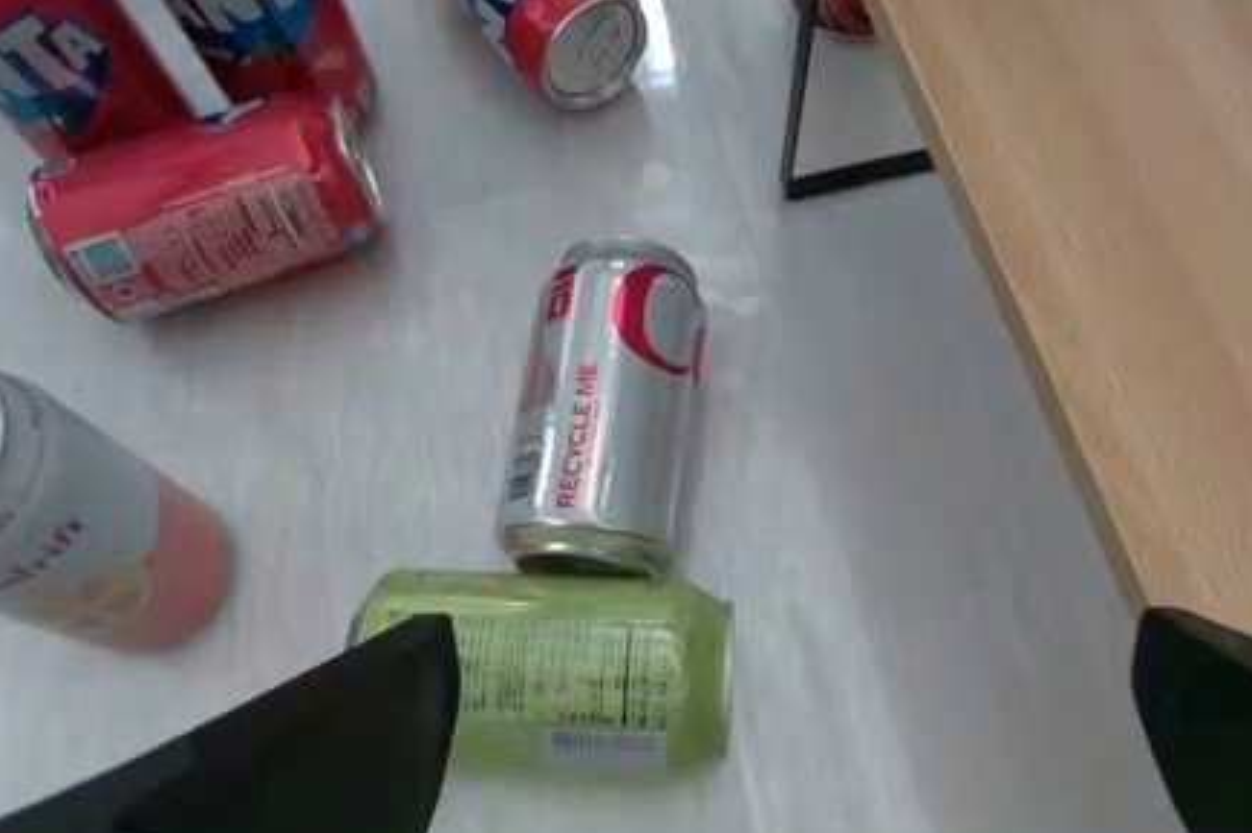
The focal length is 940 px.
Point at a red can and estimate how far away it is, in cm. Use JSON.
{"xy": [56, 56], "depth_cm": 33.8}
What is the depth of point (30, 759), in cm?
34.0
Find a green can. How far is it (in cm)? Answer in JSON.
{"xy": [592, 658], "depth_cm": 28.7}
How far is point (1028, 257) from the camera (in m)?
0.239
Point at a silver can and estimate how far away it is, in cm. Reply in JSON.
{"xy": [618, 327], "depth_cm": 32.5}
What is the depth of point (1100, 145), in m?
0.251
